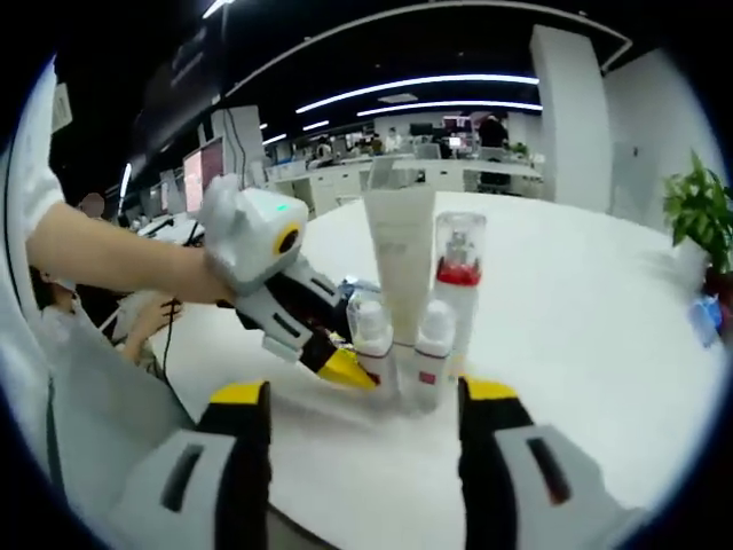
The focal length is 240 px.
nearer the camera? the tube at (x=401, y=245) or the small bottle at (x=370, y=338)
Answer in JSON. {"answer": "small bottle"}
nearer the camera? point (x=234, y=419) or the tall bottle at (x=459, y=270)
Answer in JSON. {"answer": "point (x=234, y=419)"}
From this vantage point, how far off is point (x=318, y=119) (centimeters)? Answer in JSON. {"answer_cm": 483.6}
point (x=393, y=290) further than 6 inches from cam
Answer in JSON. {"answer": true}
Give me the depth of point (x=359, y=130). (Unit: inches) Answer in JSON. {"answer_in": 199.5}
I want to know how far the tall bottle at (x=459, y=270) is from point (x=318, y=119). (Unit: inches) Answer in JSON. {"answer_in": 238.7}
